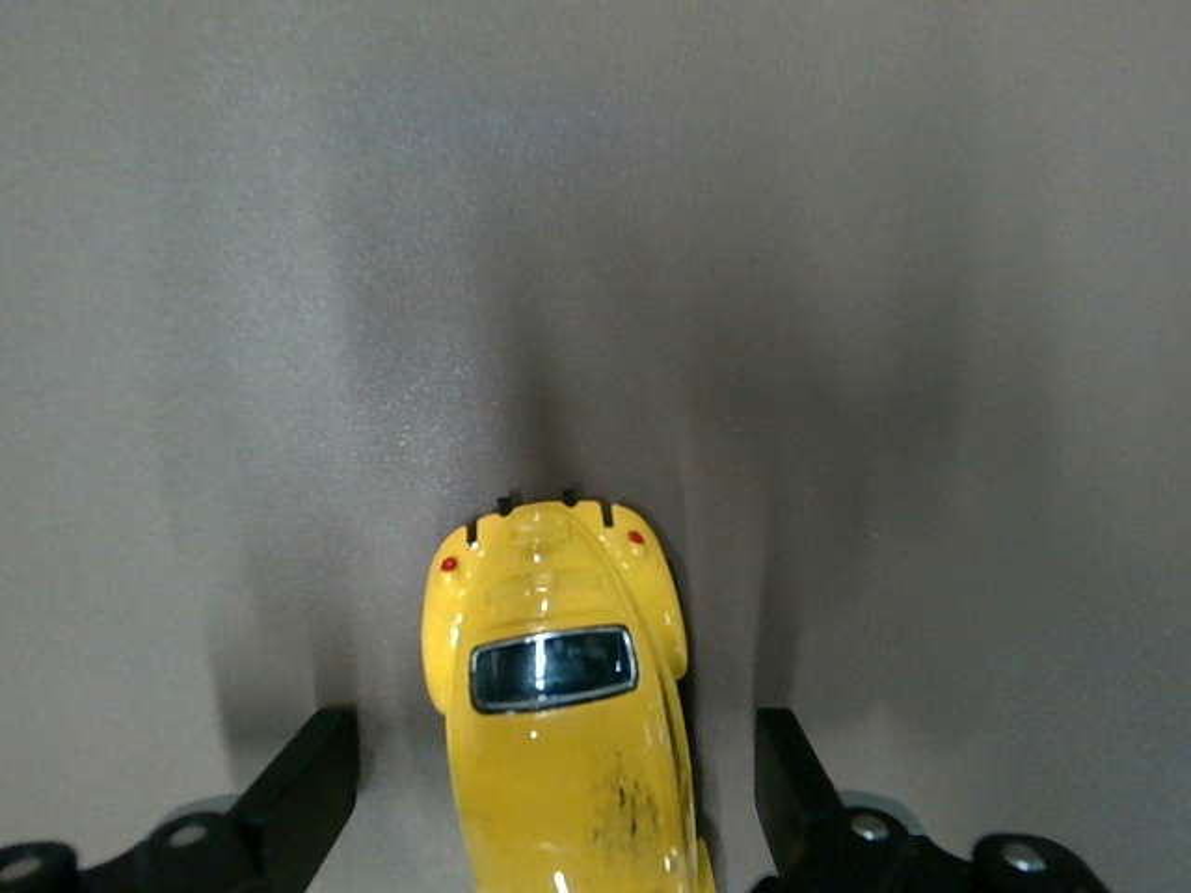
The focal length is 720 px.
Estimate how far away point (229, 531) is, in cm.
13.3
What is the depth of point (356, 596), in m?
0.136
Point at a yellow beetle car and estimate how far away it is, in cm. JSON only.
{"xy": [551, 618], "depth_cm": 11.4}
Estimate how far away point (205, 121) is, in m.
0.121
